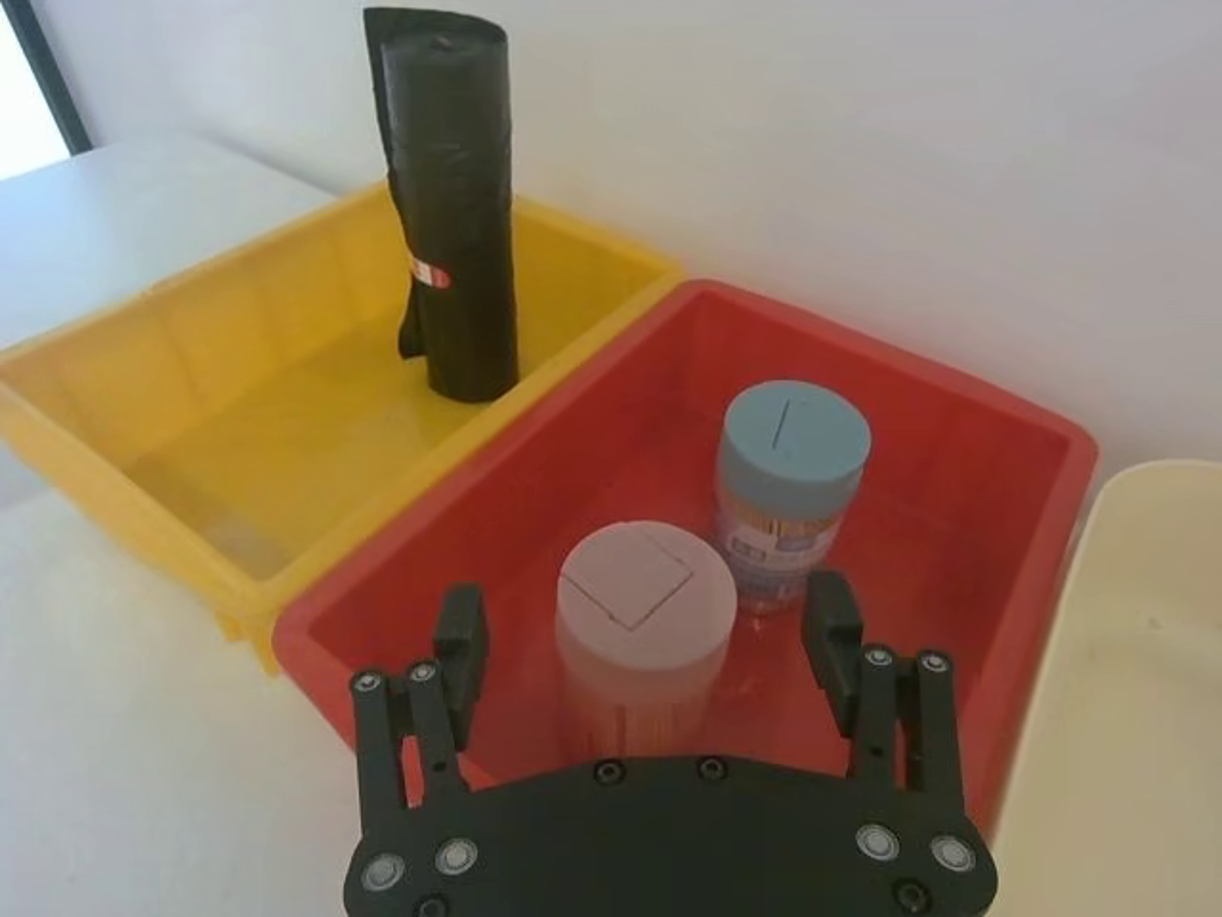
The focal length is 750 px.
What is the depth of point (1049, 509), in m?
0.25
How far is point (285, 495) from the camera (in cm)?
33.4
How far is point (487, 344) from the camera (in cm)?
35.4
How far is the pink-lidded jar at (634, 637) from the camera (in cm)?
19.8
